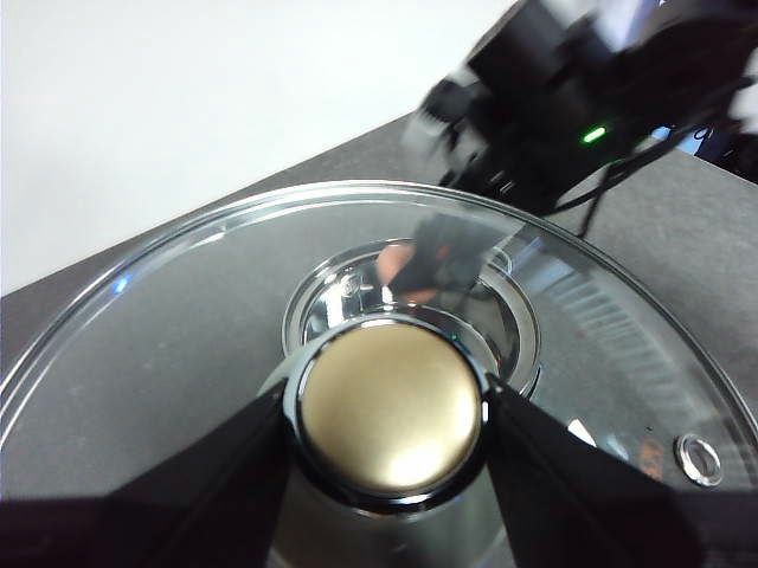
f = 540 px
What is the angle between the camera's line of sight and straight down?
44 deg

